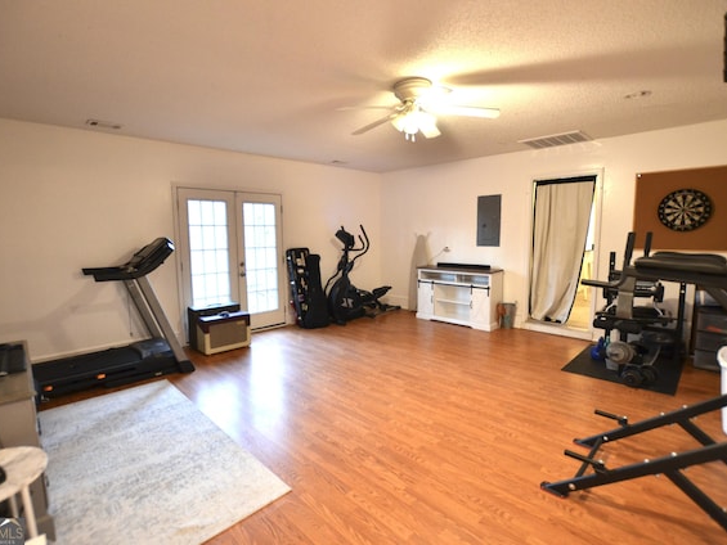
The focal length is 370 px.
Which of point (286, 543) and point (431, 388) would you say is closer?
point (286, 543)

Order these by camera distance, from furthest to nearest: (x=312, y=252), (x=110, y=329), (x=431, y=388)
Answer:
(x=312, y=252) > (x=110, y=329) > (x=431, y=388)

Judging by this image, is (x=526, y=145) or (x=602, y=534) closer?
(x=602, y=534)

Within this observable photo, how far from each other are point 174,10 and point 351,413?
113 inches

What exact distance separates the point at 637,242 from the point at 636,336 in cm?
113

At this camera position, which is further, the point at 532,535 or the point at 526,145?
the point at 526,145

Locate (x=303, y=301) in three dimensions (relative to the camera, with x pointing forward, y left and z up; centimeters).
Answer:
(571, 94, -45)

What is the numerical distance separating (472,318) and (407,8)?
4481mm

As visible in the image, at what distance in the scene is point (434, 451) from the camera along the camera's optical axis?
2481 mm

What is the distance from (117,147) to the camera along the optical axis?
410cm

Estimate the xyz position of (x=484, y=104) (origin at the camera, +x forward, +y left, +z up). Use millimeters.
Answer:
(3307, -1072, 1493)

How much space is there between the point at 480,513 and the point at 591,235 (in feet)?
15.4

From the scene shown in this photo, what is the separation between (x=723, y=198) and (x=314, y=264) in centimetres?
496

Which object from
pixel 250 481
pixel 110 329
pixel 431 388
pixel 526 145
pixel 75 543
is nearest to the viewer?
pixel 75 543

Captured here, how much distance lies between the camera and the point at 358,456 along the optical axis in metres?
2.43

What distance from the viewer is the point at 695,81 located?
289 cm

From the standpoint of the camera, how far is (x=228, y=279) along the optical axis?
5.11 meters

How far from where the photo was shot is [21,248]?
3.60 m

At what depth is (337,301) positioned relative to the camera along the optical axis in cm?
588

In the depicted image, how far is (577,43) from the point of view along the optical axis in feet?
7.37

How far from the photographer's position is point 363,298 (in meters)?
6.31

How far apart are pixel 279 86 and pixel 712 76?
10.5 ft

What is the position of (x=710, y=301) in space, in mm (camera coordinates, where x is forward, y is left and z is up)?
(3802, -3496, -292)
